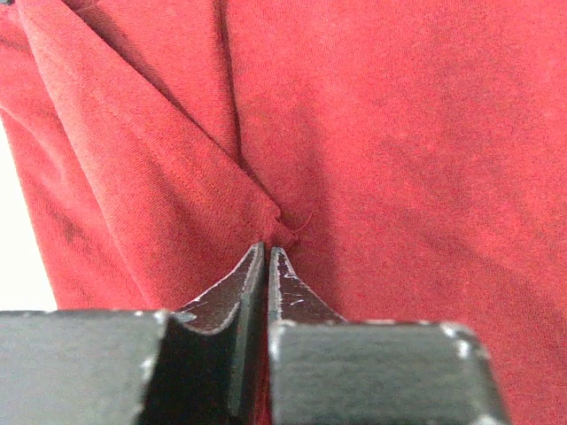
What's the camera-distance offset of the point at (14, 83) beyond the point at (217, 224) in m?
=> About 0.030 meters.
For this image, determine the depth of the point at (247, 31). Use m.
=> That's 0.156 meters.
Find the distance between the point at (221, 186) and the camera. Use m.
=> That's 0.149 meters.
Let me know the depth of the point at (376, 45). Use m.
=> About 0.140 meters from the camera.
